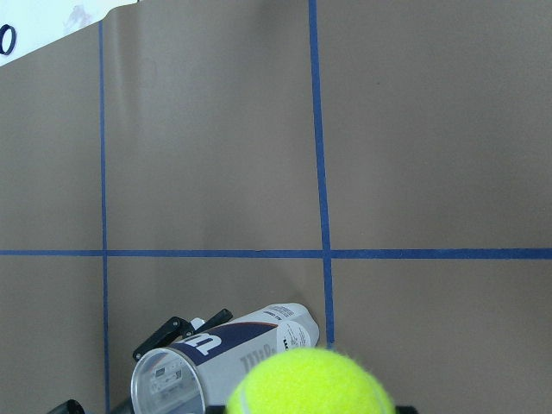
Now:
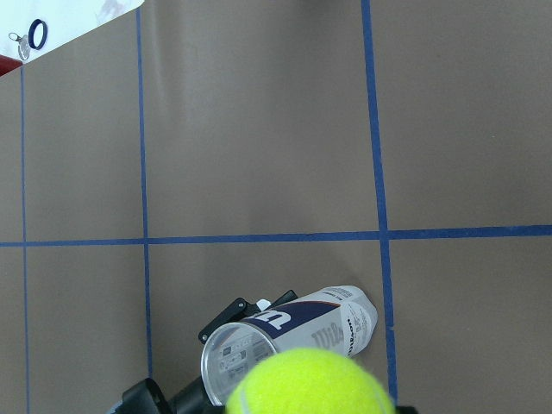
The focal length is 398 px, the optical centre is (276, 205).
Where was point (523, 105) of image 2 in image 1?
[453, 134]
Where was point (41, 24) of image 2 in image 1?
[10, 30]
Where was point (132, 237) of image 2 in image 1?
[91, 249]
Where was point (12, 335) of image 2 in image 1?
out of view
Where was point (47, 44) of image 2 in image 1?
[15, 50]
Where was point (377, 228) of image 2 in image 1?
[320, 247]
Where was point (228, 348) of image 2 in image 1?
[162, 370]
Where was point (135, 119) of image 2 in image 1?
[96, 131]
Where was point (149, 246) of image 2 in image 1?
[108, 258]
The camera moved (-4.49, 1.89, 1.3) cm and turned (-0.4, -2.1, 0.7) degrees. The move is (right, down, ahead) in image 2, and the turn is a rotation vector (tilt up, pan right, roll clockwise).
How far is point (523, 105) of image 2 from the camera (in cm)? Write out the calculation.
Same point in image 1: (453, 134)
Lens distortion: small
Corrected for the turn = (453, 134) rotated by (0.4, 2.1, -0.7) degrees = (470, 128)
Parallax in x = 470 - 523 = -53 px
Pixels from centre = 470 - 276 = 194 px
Depth = (focal length × move right - pixels from centre × move ahead) / parallax = (398 × (-4.49) - 194 × 1.3) / (-53) = (-1787.02 - 252.2) / (-53) = -2039.22 / (-53) = 38.5 cm
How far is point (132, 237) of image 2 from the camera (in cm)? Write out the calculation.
Same point in image 1: (91, 249)
Lens distortion: small
Corrected for the turn = (91, 249) rotated by (0.4, 2.1, -0.7) degrees = (109, 248)
Parallax in x = 109 - 132 = -23 px
Pixels from centre = 109 - 276 = -167 px
Depth = (focal length × move right - pixels from centre × move ahead) / parallax = (398 × (-4.49) - (-167) × 1.3) / (-23) = (-1787.02 - (-217.1)) / (-23) = -1569.92 / (-23) = 68.3 cm
